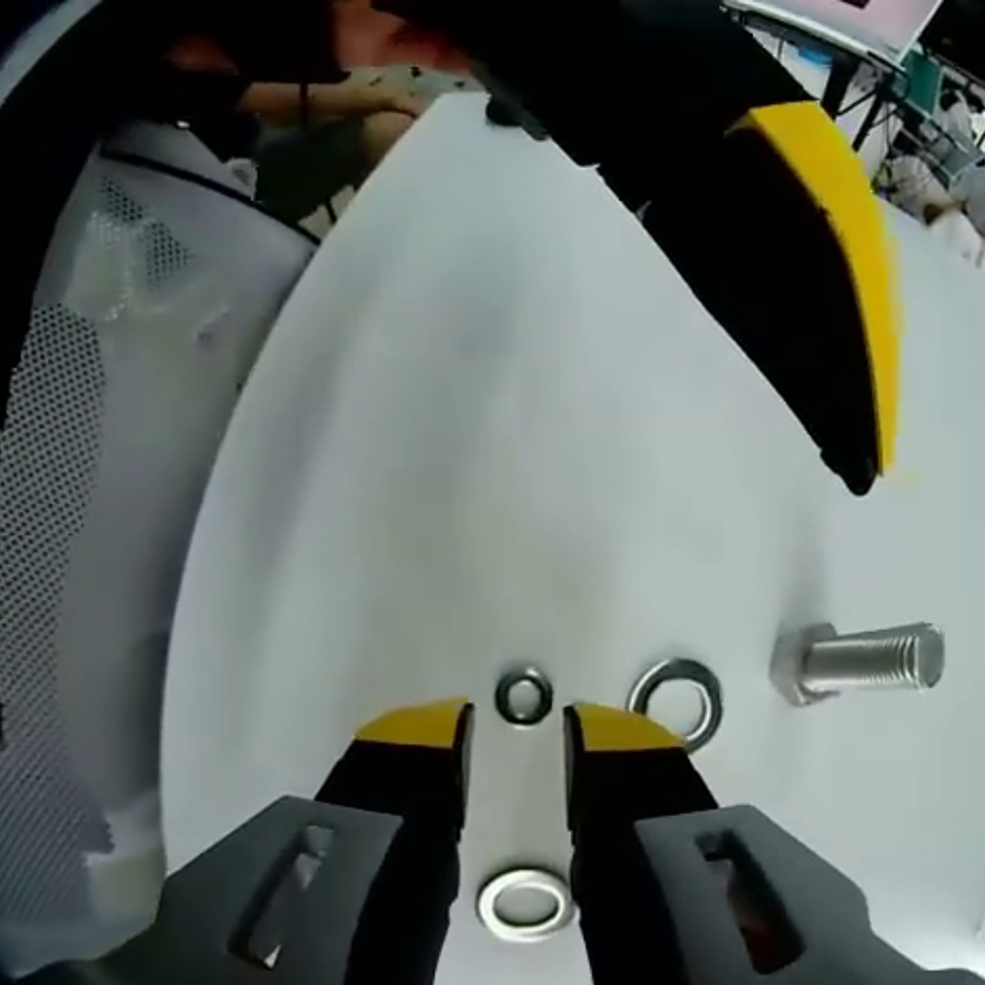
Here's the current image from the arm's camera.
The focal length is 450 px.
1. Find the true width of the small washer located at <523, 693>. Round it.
Close to 2 cm.
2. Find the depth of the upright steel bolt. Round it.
Looks like 9 cm.
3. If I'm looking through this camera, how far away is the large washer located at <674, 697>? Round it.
Around 13 cm.
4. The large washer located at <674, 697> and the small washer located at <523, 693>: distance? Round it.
That's roughly 5 cm.
